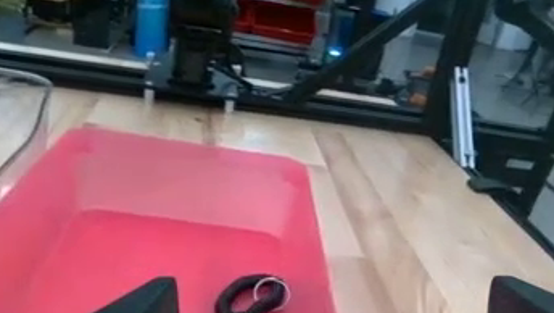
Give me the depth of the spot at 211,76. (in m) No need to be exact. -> Around 0.77 metres.
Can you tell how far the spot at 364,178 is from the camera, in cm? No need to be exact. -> It's 61 centimetres away.
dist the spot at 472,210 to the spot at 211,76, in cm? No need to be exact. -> Roughly 40 centimetres in a straight line.
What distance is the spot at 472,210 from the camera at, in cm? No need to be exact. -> 57 centimetres or so.
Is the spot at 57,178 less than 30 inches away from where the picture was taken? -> Yep.
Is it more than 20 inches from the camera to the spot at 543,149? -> Yep.
